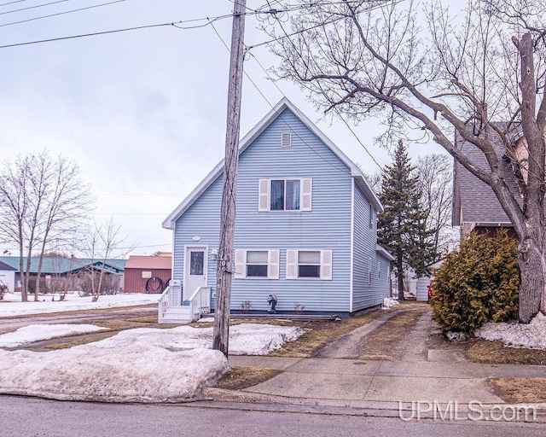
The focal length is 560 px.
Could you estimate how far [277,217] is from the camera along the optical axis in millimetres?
20375

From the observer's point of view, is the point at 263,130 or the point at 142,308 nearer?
the point at 263,130

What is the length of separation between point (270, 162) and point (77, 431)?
14955 millimetres

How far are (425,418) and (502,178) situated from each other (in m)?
7.37

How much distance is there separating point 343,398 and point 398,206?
34069mm

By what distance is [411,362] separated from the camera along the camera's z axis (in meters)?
10.8

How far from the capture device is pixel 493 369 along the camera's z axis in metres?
9.68

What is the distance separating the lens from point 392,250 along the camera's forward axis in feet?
135

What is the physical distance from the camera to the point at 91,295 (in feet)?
139

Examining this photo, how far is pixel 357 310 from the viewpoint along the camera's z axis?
69.5ft

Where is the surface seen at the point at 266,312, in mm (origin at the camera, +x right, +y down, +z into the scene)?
(-229, 3375, 20125)

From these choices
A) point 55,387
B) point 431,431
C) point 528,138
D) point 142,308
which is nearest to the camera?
point 431,431

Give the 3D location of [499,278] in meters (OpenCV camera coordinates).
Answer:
(5.06, 1.34, 12.55)

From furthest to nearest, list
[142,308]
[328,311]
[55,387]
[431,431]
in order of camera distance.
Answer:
[142,308]
[328,311]
[55,387]
[431,431]

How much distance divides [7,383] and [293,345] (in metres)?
6.34

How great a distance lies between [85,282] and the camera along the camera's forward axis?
1706 inches

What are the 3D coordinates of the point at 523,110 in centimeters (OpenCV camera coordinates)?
(544, -234, 1220)

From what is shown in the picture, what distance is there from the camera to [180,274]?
21078 millimetres

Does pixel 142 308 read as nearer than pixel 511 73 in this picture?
No

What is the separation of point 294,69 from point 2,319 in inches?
578

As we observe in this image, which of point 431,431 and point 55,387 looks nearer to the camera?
point 431,431

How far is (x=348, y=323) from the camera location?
59.9 ft

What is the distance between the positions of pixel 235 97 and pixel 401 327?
10.0m
